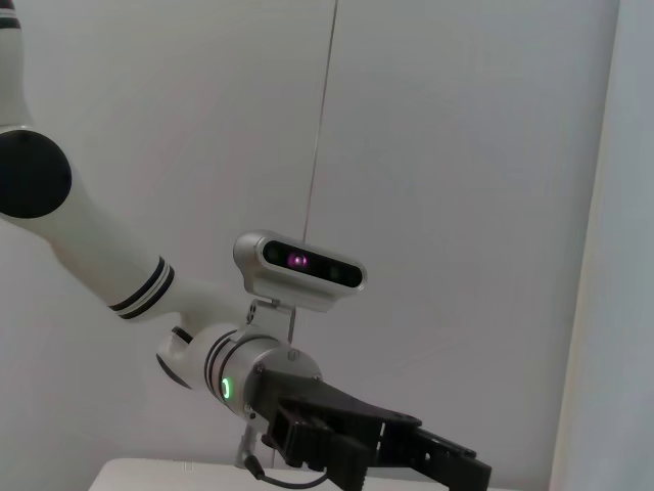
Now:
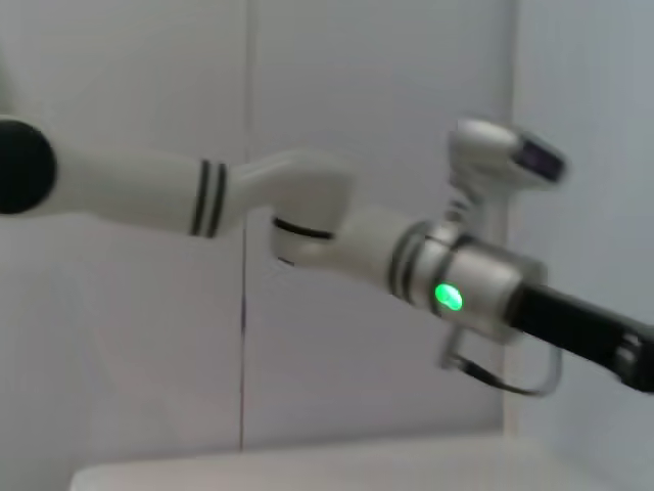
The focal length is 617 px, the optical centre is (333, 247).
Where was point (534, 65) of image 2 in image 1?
[627, 93]
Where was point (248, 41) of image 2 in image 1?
[326, 44]
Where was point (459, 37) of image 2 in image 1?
[547, 56]
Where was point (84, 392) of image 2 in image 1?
[125, 377]
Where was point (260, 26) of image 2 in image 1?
[339, 29]
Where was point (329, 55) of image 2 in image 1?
[407, 65]
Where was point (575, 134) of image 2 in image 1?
out of view
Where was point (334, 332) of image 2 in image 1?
[380, 350]
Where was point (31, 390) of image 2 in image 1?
[75, 369]
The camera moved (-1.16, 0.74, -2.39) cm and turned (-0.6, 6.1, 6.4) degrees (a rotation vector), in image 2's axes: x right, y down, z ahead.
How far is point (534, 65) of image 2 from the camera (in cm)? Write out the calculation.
Match in image 1: (627, 93)
Lens distortion: small
With the camera's turn undone = (627, 93) rotated by (0.6, -6.1, -6.4) degrees = (533, 66)
Shift in x = 533 - 534 = -1 px, too small to triangulate
Depth by eye: about 84.8 cm
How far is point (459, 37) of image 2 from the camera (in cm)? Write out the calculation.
Match in image 1: (547, 56)
Lens distortion: small
With the camera's turn undone = (547, 56) rotated by (0.6, -6.1, -6.4) degrees = (454, 36)
Shift in x = 454 - 459 = -5 px, too small to triangulate
Depth by eye: about 85.2 cm
